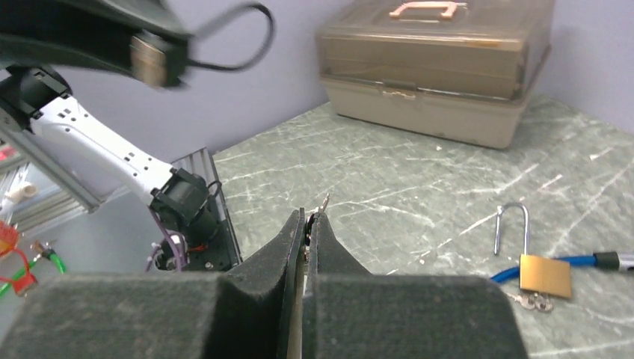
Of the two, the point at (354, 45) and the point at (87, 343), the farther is the point at (354, 45).
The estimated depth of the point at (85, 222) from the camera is 29.4 inches.
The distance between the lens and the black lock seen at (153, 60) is 8.1 inches.
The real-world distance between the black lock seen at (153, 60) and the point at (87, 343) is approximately 8.5 inches.
